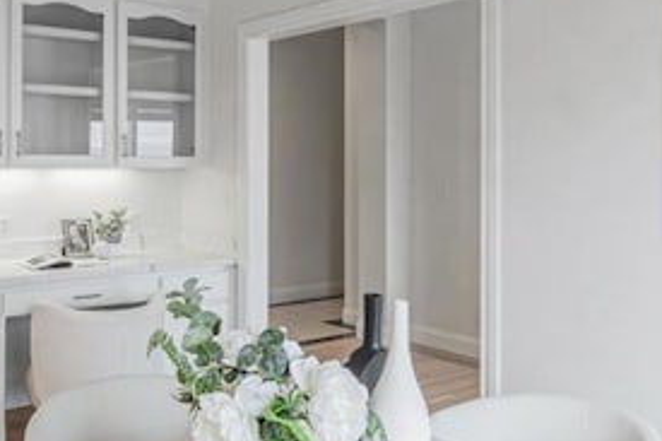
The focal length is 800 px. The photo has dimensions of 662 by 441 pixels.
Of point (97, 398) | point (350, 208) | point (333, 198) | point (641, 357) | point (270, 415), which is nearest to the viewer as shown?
point (270, 415)

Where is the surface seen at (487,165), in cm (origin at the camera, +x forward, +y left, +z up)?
(299, -58, 21)

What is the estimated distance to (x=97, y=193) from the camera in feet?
14.5

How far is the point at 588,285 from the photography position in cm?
270

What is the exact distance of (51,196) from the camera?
4.27 metres

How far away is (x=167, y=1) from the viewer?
4.35 metres

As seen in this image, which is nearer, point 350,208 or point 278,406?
point 278,406

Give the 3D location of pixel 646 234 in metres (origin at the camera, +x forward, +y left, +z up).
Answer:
(2.53, -0.97, -0.04)

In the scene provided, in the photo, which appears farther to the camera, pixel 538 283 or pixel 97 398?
pixel 538 283

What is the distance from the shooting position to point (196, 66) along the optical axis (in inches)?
177

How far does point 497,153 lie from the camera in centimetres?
294

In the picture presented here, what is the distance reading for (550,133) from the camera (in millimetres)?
2767

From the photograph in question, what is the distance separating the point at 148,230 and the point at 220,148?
2.14 ft

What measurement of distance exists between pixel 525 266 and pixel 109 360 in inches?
65.1

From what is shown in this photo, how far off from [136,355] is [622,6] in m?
2.24

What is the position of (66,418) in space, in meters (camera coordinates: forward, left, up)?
(1.91, 0.63, -0.46)

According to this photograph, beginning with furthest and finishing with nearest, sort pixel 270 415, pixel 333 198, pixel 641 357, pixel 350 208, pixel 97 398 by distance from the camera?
pixel 333 198 > pixel 350 208 > pixel 641 357 > pixel 97 398 > pixel 270 415

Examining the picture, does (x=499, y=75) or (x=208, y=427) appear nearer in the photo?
(x=208, y=427)

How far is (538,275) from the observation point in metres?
2.85

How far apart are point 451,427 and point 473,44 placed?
389cm

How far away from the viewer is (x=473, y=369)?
5186 millimetres

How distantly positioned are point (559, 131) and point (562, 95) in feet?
0.40

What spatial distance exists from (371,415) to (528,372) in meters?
1.76
